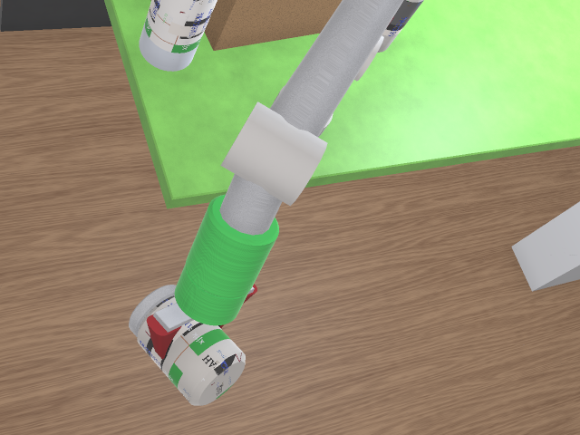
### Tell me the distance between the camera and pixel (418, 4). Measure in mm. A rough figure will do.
About 1097 mm.

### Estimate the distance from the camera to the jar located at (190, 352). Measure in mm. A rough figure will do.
About 729 mm.

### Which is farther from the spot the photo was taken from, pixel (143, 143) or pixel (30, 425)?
Pixel (143, 143).

